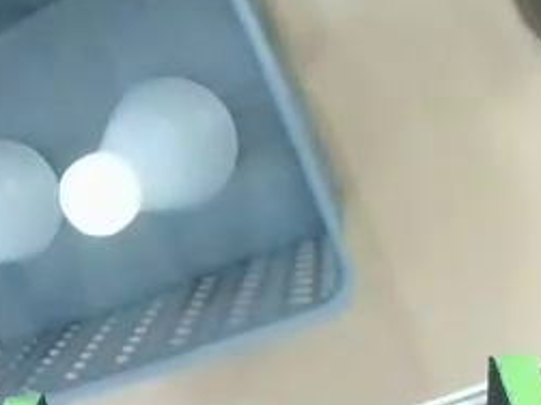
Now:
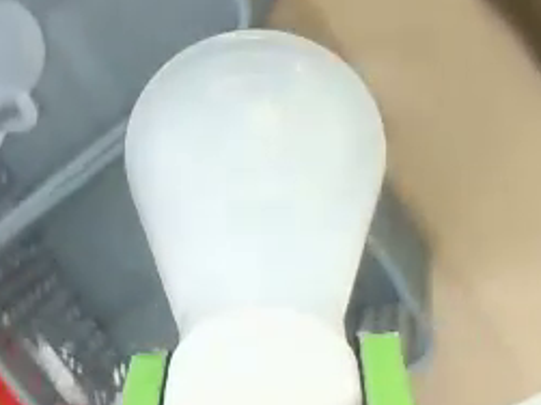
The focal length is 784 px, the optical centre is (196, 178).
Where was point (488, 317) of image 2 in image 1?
[397, 295]
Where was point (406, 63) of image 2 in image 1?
out of view
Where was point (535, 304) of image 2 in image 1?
[457, 288]
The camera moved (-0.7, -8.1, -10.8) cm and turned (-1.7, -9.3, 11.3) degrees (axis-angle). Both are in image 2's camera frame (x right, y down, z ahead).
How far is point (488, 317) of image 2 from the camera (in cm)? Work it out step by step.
Match in image 1: (397, 295)
Lens distortion: too large to triangulate
Estimated depth ≈ 57.5 cm
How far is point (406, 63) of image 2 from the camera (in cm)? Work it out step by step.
Match in image 1: out of view, so can't triangulate
Estimated depth ≈ 53.8 cm
